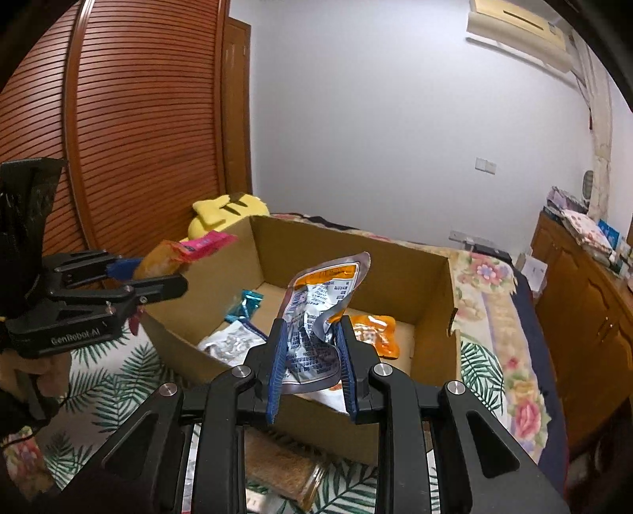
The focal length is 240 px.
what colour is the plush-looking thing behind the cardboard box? yellow
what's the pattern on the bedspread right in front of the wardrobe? green leaves on white
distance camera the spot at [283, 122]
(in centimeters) 179.0
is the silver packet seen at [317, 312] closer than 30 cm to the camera Yes.
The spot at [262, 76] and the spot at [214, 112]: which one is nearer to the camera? spot at [214, 112]
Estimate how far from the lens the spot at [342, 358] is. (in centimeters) 9.5
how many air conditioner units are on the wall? There is one air conditioner unit.
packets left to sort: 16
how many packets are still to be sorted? 16 packets
